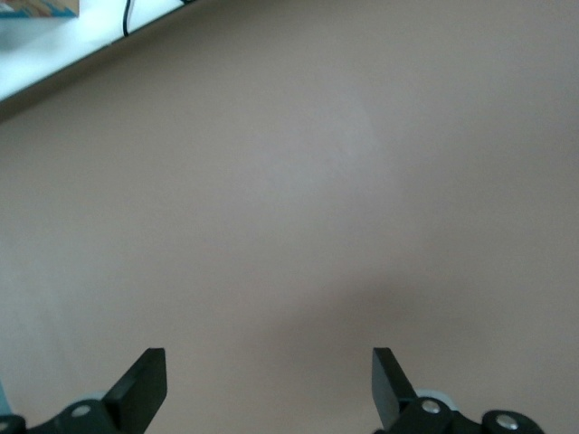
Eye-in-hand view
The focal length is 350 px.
Query: Give the 3D distance separating the surface at (194,316) and the surface at (414,107). Reply in plain English.
Result: Around 468 millimetres, point to point.
Query: Find the distance between the surface at (94,370) and the camera. Reply in plain English.
Result: Roughly 587 millimetres from the viewpoint.
Query: Of the surface at (511,414) and the surface at (394,61), which has the smaller depth? Reply in plain English.
Result: The surface at (511,414) is closest.
Query: How far off is the surface at (194,316) from whoever took this picture? Reply in plain English.
Result: I'd say 562 millimetres.
Query: Say the depth of the surface at (211,360). Reply in plain English.
Result: I'd say 561 millimetres.
Query: Depth estimate for the surface at (327,402), please. Reply in plain English.
Result: Its depth is about 539 millimetres.
Query: Give the 3D distance separating the surface at (327,402) and the surface at (211,360). Reply in plain English.
Result: I'd say 195 millimetres.
